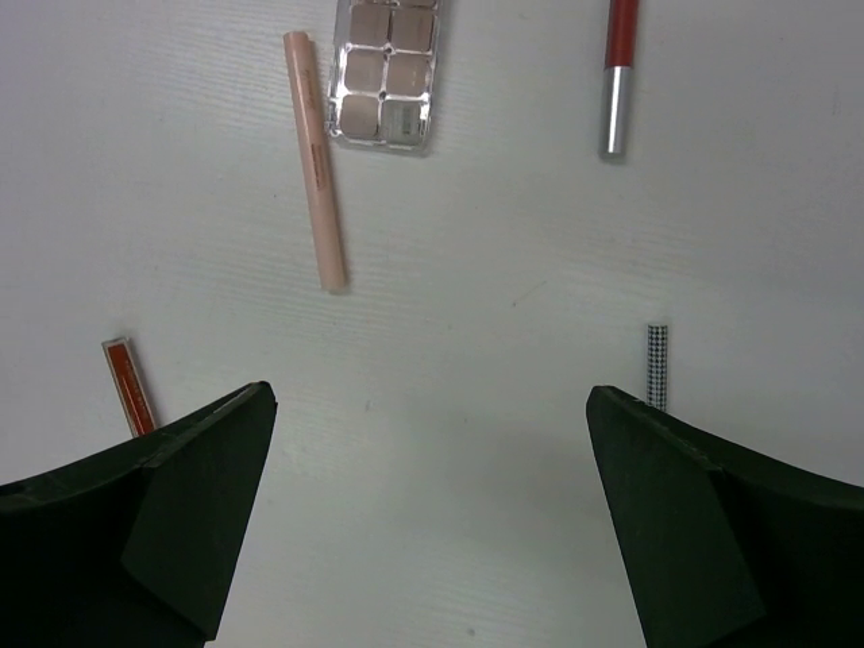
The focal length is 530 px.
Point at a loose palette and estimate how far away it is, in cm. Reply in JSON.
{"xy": [386, 74], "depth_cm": 26.2}
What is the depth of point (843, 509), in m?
0.060
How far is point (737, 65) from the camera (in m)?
0.246
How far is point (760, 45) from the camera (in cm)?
24.4
